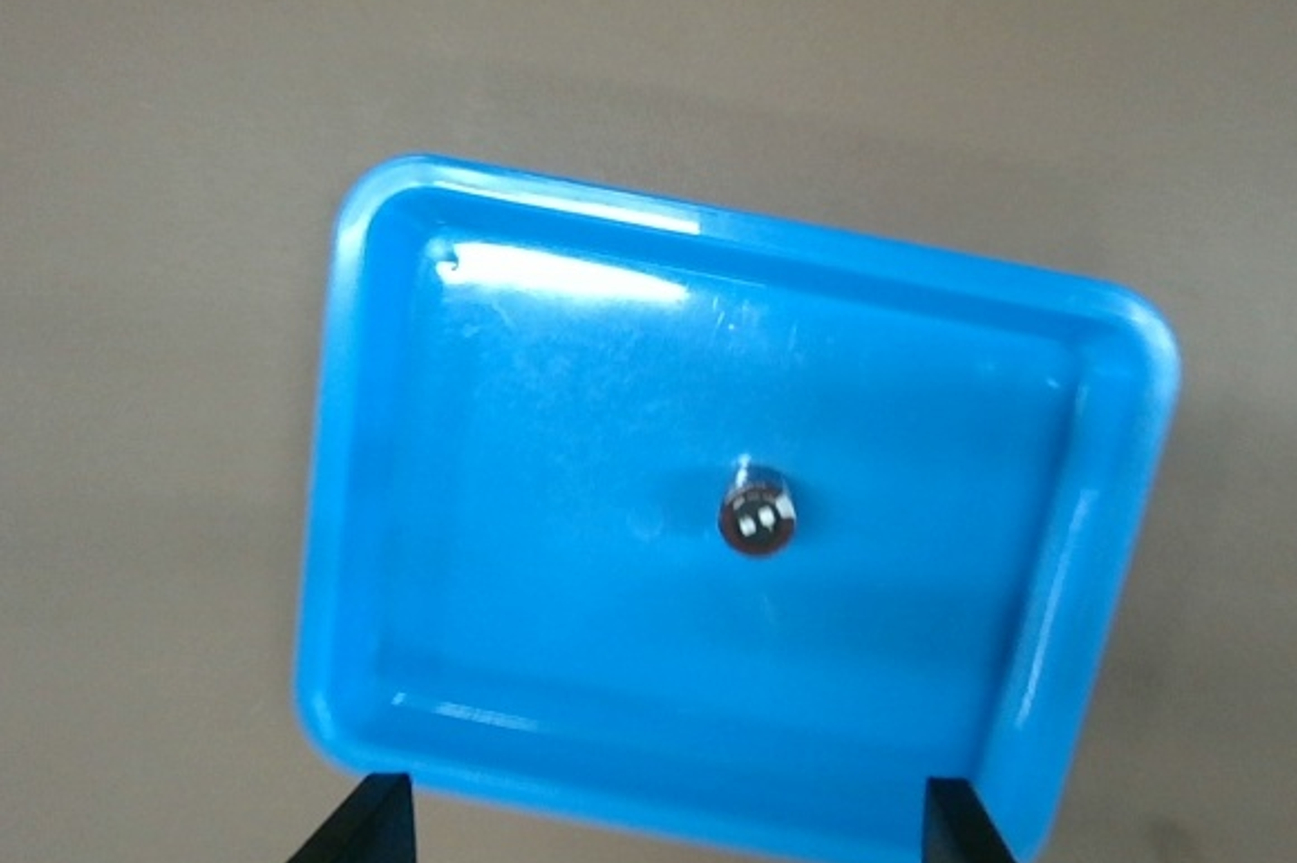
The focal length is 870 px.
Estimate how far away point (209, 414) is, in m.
0.383
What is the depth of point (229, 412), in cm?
38.2
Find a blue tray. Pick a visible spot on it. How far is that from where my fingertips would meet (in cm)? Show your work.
Where the fingertips would meet: at (668, 826), depth ≈ 16.4 cm
Blue tray: at (450, 624), depth ≈ 39.8 cm
Ahead = object depth - fingertip depth = 39.8 - 16.4 = 23.4 cm
Right of the fingertips ≈ -11.5 cm
Down from the fingertips ≈ -0.4 cm
Straight-line distance = sqrt(ahead^2 + right^2 + down^2) = sqrt(23.4^2 + (-11.5)^2 + (-0.4)^2) = 26.1 cm
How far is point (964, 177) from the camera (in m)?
0.353
